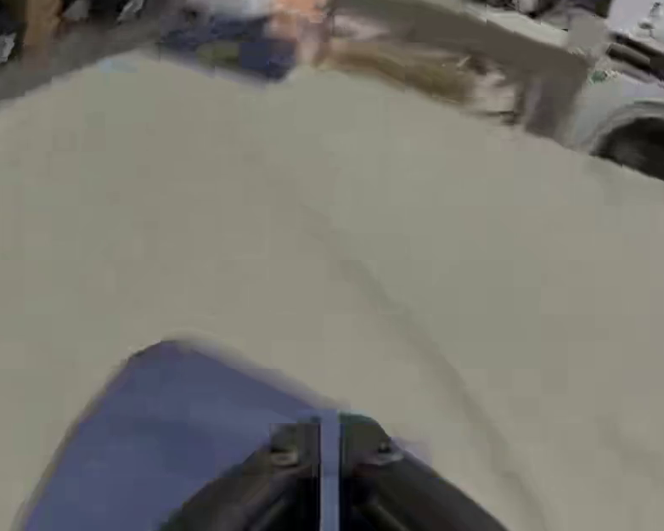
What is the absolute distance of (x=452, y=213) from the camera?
599mm

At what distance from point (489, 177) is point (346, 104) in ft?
0.951

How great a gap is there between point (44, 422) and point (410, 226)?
1.383 feet

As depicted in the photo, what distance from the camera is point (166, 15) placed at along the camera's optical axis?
3386 millimetres

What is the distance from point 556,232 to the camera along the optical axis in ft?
2.057

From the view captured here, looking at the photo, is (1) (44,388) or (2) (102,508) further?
(1) (44,388)

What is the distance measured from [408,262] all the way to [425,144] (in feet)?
1.123

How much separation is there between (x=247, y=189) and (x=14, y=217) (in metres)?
0.253

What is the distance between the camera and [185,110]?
65.4cm

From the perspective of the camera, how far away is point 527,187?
73.3 cm

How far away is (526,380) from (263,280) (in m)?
0.247

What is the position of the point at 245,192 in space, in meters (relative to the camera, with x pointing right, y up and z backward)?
(-0.096, 0.080, -0.527)

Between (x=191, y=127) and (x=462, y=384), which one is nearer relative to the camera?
(x=462, y=384)

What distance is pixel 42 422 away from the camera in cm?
26.7

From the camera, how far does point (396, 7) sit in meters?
1.336

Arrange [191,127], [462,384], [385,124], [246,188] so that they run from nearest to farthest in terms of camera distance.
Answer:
[462,384] < [246,188] < [191,127] < [385,124]

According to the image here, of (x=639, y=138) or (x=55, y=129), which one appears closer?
(x=55, y=129)

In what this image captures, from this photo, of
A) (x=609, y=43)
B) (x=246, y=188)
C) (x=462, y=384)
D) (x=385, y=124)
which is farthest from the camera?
(x=609, y=43)

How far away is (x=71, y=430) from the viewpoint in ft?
0.886

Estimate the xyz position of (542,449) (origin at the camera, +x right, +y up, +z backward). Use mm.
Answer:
(162, -146, -340)

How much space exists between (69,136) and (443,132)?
626mm

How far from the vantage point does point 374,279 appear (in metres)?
0.461

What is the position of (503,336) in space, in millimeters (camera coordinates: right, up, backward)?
(160, -69, -435)
